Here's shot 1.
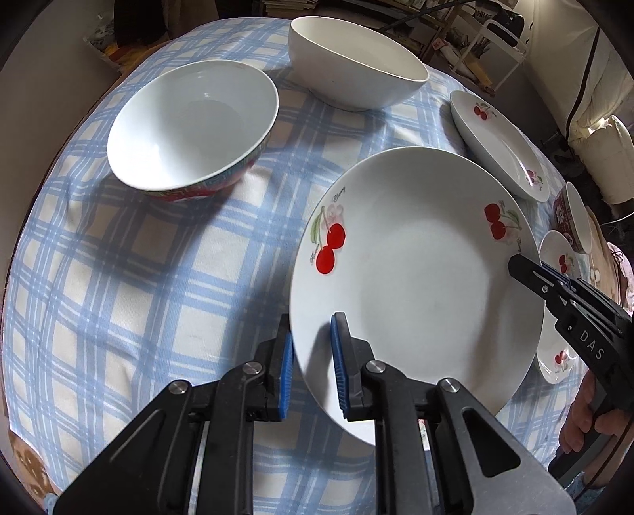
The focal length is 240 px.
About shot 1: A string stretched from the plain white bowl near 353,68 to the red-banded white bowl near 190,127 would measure 12.6 cm.
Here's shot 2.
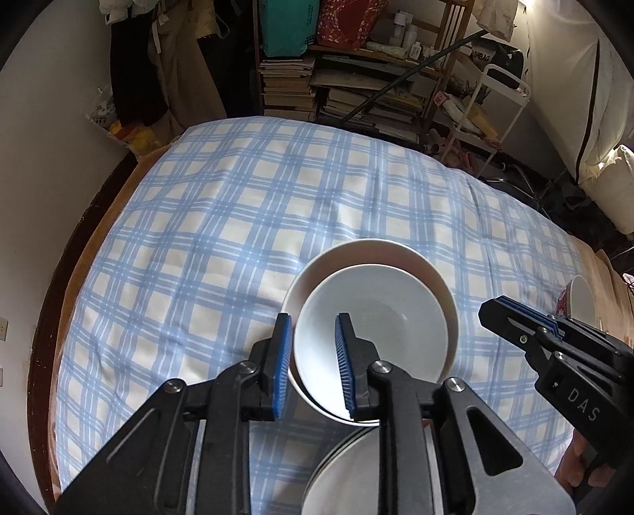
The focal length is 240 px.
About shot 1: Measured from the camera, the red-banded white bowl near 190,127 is 14.7 cm away.
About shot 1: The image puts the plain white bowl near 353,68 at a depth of 13.3 cm.
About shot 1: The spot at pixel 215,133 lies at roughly 15.6 cm from the camera.
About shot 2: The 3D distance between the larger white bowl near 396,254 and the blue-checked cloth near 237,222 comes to 16.7 cm.
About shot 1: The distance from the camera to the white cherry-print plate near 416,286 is 14.7 cm.
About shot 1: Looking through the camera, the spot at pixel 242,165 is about 11.7 cm away.
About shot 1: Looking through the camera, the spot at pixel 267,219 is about 15.3 cm away.
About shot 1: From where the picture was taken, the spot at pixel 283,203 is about 15.8 cm away.
